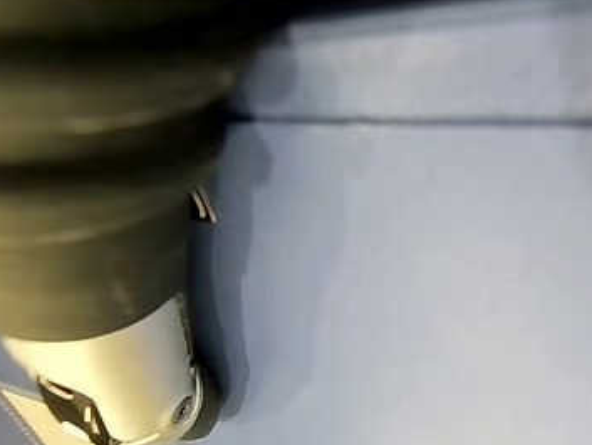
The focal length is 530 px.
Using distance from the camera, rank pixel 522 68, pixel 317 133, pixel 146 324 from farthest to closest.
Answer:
pixel 146 324 > pixel 317 133 > pixel 522 68

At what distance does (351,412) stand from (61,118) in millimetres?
77

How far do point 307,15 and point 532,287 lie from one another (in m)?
0.046

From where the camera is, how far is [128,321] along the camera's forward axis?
0.099m

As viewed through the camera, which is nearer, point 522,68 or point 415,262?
point 522,68

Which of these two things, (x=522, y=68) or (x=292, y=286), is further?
(x=292, y=286)

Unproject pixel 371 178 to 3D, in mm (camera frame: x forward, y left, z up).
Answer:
(75, -11, 6)

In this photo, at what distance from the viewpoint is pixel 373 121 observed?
0.231ft

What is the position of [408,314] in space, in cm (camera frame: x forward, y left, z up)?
(8.4, -1.8, -1.5)

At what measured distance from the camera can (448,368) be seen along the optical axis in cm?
8.6

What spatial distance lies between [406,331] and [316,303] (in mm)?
17

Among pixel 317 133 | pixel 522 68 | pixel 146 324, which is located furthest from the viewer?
pixel 146 324

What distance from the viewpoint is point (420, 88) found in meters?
0.064

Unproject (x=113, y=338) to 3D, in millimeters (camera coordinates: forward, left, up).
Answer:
(100, 34, -22)

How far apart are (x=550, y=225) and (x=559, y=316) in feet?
0.046

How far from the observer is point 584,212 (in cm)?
6.1

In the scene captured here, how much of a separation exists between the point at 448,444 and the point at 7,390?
0.653ft

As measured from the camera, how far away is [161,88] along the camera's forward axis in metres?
0.067

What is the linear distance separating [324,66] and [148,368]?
73 millimetres

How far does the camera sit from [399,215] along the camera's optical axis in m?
0.075

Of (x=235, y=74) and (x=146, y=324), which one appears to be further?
(x=146, y=324)

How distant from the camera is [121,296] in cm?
9.4

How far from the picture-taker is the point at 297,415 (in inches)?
4.67
